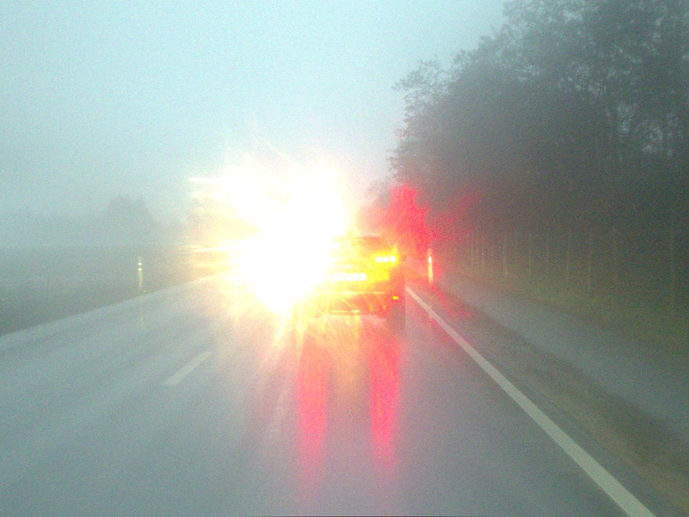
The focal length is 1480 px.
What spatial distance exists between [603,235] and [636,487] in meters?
34.5

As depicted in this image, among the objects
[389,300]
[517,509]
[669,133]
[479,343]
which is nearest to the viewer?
[517,509]

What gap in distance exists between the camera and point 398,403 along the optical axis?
71.1 feet

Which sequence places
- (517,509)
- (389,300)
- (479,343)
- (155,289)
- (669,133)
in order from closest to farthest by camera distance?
(517,509), (479,343), (389,300), (669,133), (155,289)

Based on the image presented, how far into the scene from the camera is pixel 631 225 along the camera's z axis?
42.0m

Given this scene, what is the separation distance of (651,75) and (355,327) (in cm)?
1945

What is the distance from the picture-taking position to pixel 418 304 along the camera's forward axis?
71.5 ft

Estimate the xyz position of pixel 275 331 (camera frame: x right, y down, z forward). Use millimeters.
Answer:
(-1015, 1067, 21671)

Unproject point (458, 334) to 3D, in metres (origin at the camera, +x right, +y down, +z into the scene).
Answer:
(1.69, 1.12, 21.88)

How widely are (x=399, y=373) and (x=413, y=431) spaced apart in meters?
0.87

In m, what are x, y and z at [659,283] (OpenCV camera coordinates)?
(7.70, 0.61, 35.99)

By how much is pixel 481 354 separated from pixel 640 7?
21.2 meters

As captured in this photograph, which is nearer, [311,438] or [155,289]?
[311,438]

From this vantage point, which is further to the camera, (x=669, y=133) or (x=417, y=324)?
(x=669, y=133)

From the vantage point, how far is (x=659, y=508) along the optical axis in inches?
332

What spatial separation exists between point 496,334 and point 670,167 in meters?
16.8

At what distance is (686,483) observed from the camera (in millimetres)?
9788

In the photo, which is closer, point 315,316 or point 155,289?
point 315,316

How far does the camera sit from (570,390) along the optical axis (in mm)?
15177

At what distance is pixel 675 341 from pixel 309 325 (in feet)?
19.6

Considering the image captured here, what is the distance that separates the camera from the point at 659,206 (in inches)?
1571

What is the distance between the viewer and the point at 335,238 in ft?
71.8

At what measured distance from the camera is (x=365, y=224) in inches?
856
